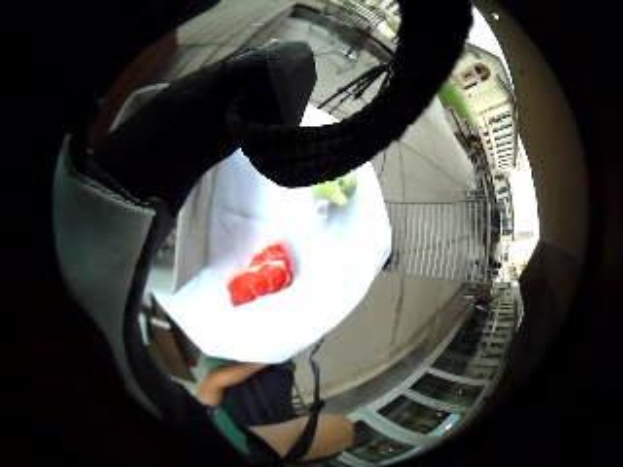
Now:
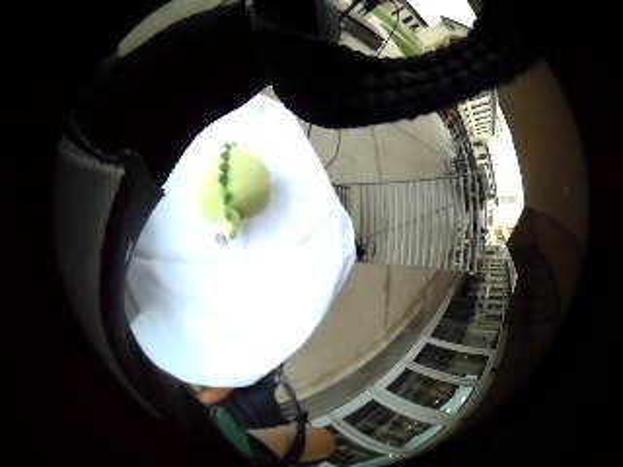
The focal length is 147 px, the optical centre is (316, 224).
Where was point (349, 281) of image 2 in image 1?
[367, 296]
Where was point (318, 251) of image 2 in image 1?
[367, 241]
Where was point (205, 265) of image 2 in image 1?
[294, 232]
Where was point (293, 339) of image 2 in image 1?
[338, 311]
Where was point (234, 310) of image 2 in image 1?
[305, 273]
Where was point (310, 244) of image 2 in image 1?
[364, 234]
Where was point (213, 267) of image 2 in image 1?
[300, 235]
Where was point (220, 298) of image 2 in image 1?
[298, 261]
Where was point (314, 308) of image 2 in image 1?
[358, 286]
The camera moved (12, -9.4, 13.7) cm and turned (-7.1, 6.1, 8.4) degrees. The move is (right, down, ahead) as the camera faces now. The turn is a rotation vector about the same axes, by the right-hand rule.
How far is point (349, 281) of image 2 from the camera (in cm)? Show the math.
In image 1: (367, 296)
Lens distortion: too large to triangulate
Estimated depth ≈ 140.0 cm
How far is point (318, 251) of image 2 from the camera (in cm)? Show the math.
In image 1: (367, 241)
Lens distortion: small
Corrected for the turn = (367, 241) rotated by (7.1, -6.1, -8.4) degrees = (350, 216)
Shift in y = 216 − 251 = -35 px
Pixels from centre = 216 − 224 = -8 px
Depth = (focal length × move down − pixels from centre × move ahead) ÷ shift = (147 × (-9.4) − (-8) × 13.7) ÷ (-35) = (-1381.8 − (-109.6)) ÷ (-35) = -1272.2 ÷ (-35) = 36.3 cm
